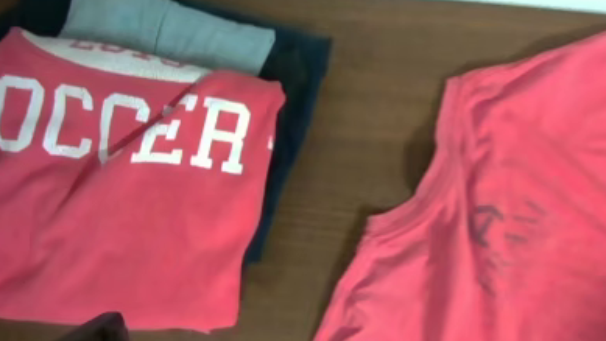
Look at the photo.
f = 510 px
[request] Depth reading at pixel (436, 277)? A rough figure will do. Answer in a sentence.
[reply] Relative to the camera, pixel (436, 277) sits at a depth of 43 centimetres.
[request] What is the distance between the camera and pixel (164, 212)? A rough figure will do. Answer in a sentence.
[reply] Along the camera's viewing axis, pixel (164, 212) is 37 centimetres out.
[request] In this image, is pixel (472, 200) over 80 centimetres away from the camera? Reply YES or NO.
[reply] NO
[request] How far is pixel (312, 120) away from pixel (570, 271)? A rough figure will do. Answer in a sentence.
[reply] Measured in 3D, the distance from pixel (312, 120) to pixel (570, 271) is 27 centimetres.
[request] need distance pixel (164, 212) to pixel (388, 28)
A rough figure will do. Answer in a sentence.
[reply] The direct distance between pixel (164, 212) and pixel (388, 28) works out to 27 centimetres.
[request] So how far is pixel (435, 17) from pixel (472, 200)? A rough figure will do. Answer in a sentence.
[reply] The 3D distance between pixel (435, 17) and pixel (472, 200) comes to 18 centimetres.
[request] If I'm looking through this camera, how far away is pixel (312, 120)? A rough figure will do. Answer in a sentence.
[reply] From the viewpoint of this photo, pixel (312, 120) is 47 centimetres away.
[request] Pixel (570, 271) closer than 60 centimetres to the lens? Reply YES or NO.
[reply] YES
